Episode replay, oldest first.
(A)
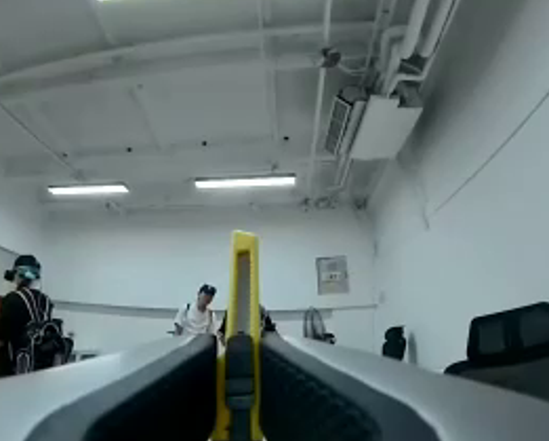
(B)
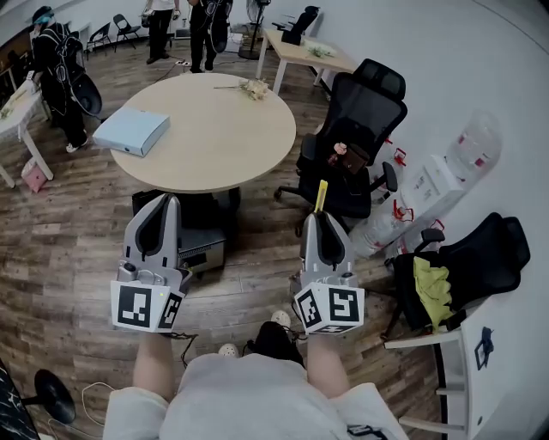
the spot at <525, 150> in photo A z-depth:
5.7 feet
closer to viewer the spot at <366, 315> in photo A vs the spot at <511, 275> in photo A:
the spot at <511, 275> in photo A
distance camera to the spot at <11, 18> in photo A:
6.5 feet
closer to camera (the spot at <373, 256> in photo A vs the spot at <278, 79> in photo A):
the spot at <278, 79> in photo A
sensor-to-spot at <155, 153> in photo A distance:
13.5 feet
